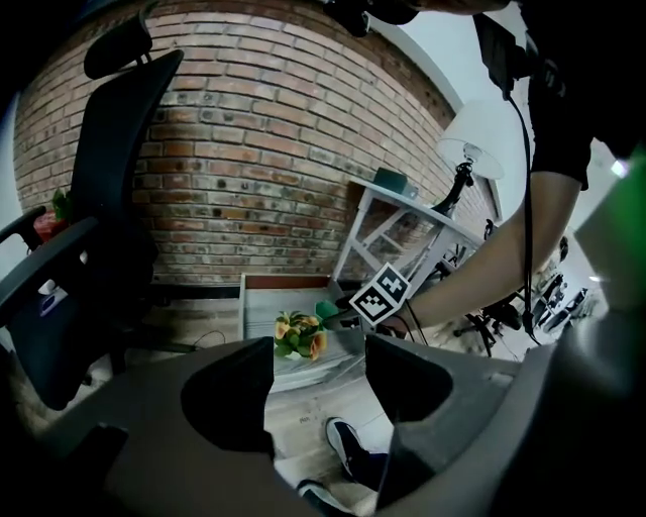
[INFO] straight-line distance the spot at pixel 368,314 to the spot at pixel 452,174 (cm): 136
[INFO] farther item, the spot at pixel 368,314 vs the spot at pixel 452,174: spot at pixel 452,174
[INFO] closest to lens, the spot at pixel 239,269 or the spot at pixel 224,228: spot at pixel 224,228
